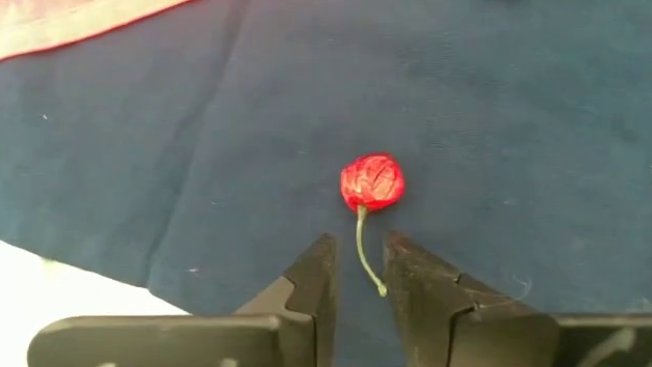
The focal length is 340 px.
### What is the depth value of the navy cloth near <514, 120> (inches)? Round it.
5

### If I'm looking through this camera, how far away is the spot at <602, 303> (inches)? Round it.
4

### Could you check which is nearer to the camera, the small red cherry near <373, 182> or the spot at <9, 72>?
small red cherry near <373, 182>

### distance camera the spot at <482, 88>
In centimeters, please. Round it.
13

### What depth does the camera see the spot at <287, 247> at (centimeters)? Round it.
12

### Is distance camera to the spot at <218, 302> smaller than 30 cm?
Yes

